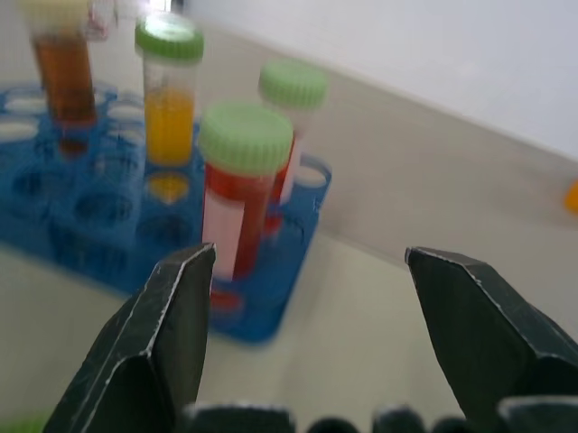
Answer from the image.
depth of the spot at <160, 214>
Roughly 7.9 in.

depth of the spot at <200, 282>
Roughly 3.4 in.

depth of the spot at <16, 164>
Roughly 7.9 in.

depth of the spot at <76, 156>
Roughly 8.5 in.

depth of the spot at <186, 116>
Roughly 8.0 in.

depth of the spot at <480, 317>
Roughly 2.7 in.

